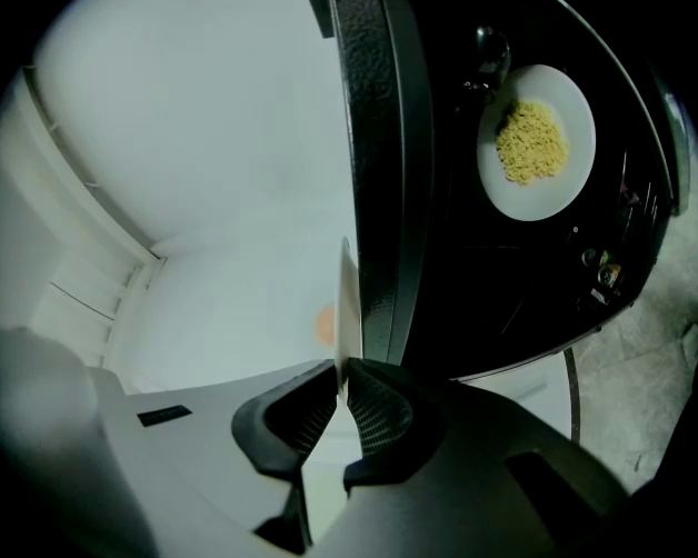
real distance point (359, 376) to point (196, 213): 115.7 centimeters
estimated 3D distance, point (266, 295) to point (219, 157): 65.3 centimeters
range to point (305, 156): 57.2 centimeters
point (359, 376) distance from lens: 9.4 centimeters
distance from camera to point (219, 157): 51.1 centimeters
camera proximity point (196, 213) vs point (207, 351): point (207, 351)
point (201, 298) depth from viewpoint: 73.0 centimeters
